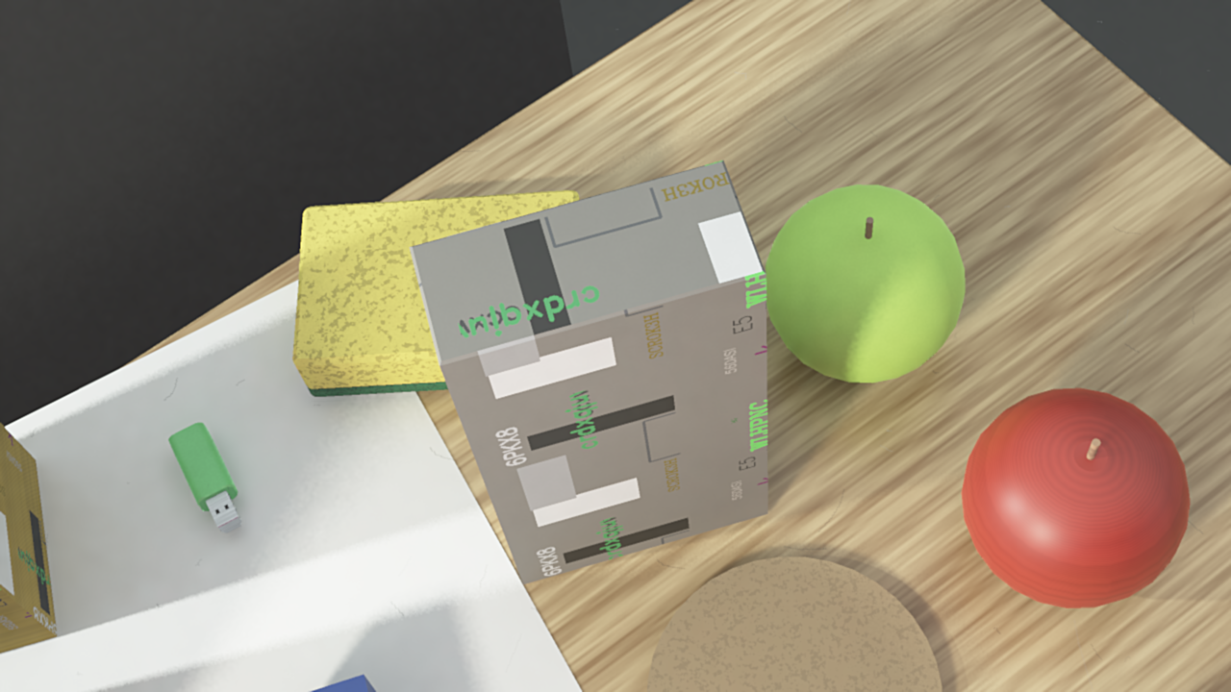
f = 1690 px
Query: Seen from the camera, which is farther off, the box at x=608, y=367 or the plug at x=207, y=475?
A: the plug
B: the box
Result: A: the plug
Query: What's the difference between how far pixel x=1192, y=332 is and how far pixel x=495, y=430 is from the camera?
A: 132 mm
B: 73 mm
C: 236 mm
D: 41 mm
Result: A: 132 mm
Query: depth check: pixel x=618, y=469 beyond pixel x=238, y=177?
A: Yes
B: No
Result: B: No
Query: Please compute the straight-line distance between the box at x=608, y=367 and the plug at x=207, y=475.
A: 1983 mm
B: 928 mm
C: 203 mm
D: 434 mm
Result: C: 203 mm
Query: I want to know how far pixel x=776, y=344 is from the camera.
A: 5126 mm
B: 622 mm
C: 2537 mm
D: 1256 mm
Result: B: 622 mm
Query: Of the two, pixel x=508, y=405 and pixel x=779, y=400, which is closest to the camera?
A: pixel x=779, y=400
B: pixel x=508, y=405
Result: B: pixel x=508, y=405
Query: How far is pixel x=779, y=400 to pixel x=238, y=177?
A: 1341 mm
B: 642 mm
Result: B: 642 mm
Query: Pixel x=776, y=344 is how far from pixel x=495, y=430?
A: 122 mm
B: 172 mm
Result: B: 172 mm
